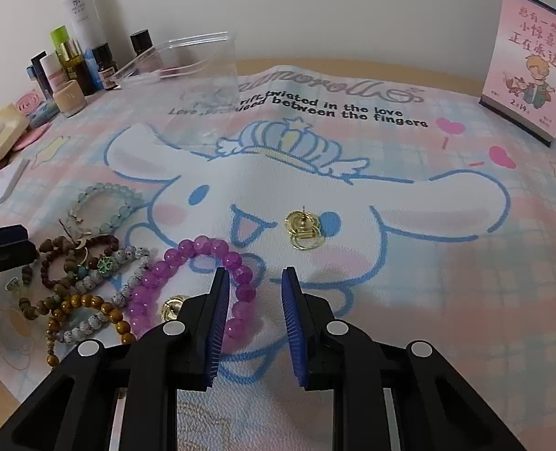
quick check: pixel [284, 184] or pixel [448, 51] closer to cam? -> pixel [284, 184]
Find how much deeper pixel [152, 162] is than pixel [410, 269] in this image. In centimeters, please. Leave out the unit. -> 7.8
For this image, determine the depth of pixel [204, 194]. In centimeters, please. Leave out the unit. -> 18.6
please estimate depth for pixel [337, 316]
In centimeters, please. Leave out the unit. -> 13.0
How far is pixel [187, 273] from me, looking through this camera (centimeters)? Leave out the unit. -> 14.5
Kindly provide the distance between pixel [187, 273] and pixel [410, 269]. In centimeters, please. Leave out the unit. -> 12.1
